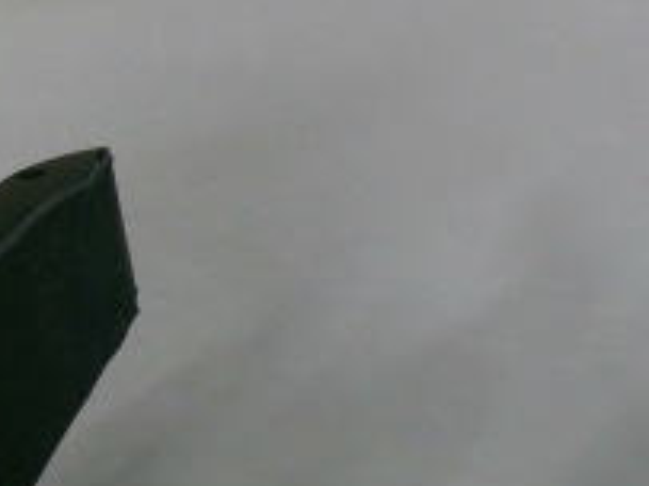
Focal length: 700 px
pixel [362, 212] camera distance: 14.1cm.
straight-line distance pixel [362, 212] to pixel [420, 59]: 4.6cm.
d_depth(pixel [420, 59], pixel [113, 455]): 4.7cm.
direct distance pixel [634, 123]–pixel [401, 481]: 9.8cm.
pixel [612, 289] camera range: 13.3cm.
camera depth of pixel [401, 481]: 11.4cm.
pixel [158, 420] camera depth: 11.9cm.
distance from camera to pixel [634, 123]: 15.4cm.
